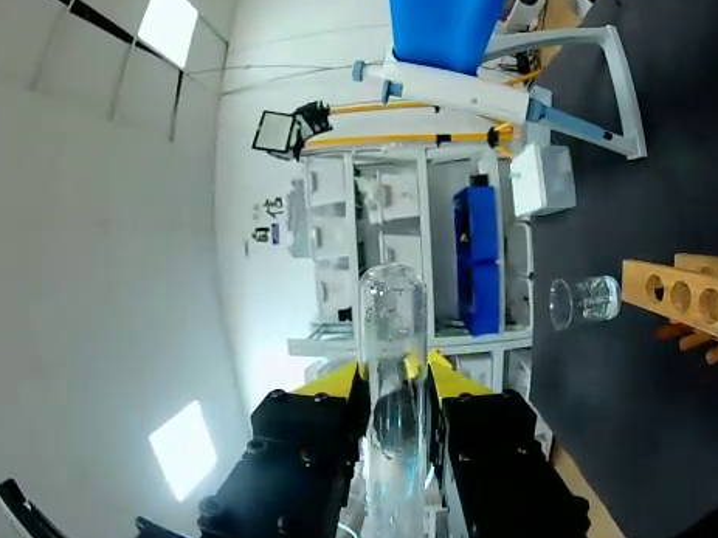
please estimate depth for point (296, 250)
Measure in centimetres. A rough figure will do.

248 centimetres.

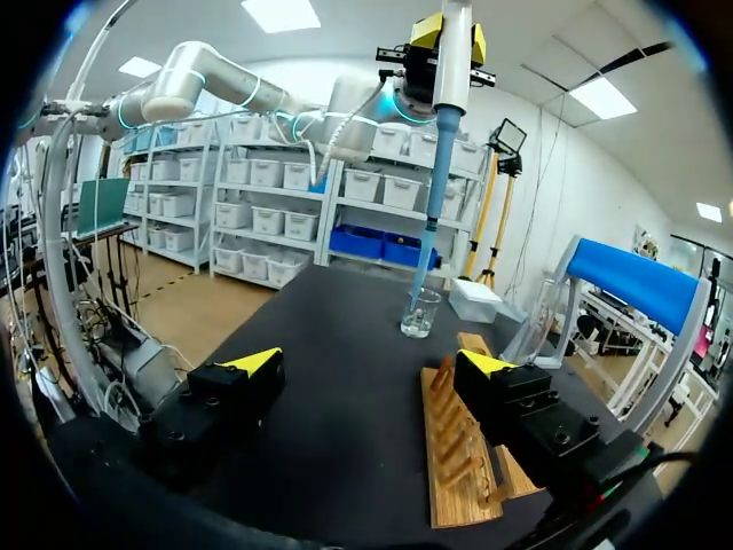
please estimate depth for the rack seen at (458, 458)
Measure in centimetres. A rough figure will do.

18 centimetres.

